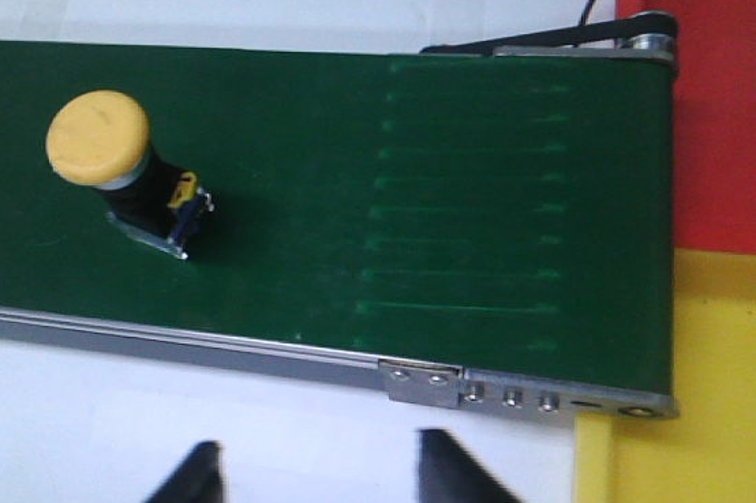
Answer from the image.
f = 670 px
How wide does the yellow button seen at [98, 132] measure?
0.037 metres.

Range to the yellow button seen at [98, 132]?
0.242 metres.

